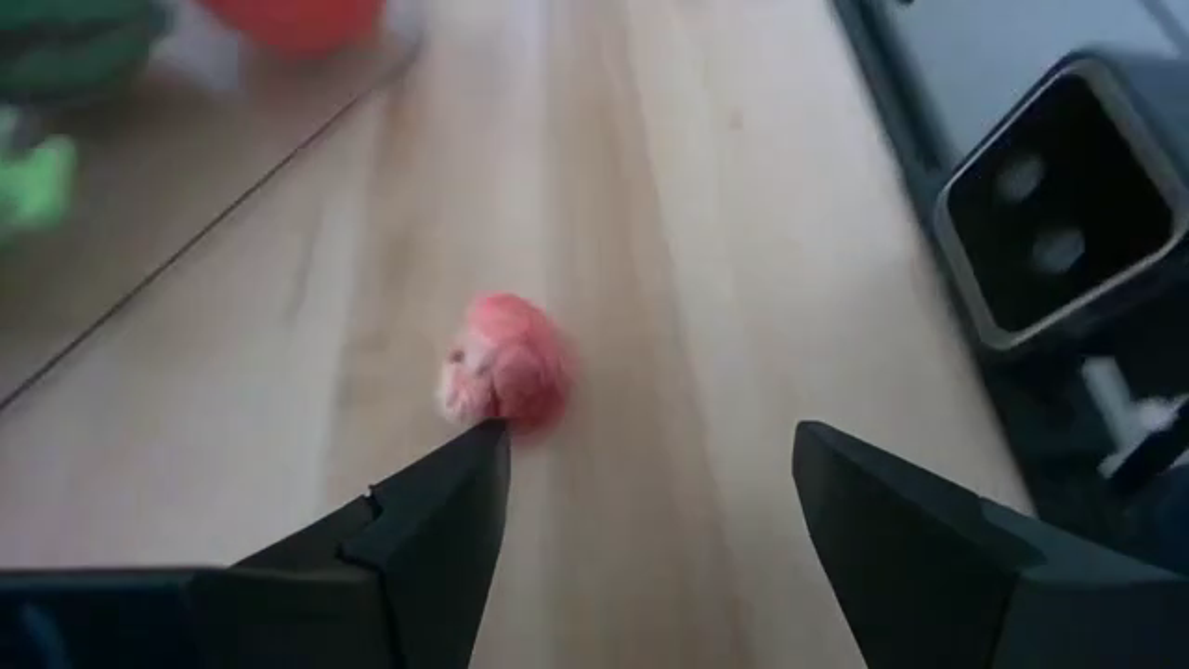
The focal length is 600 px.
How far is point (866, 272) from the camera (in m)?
0.151
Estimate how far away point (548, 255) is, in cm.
14.6
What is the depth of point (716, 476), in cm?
12.3
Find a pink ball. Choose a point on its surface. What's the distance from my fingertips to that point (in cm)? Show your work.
Where the fingertips would meet: pixel (655, 446), depth ~ 11.0 cm
Pink ball: pixel (509, 361), depth ~ 10.9 cm
Forward = object depth - fingertip depth = 10.9 - 11.0 = -0.1 cm
Right of the fingertips ~ -2.6 cm
Down from the fingertips ~ -1.5 cm
Straight-line distance = sqrt(forward**2 + right**2 + down**2) = sqrt((-0.1)**2 + (-2.6)**2 + (-1.5)**2) = 3.0 cm
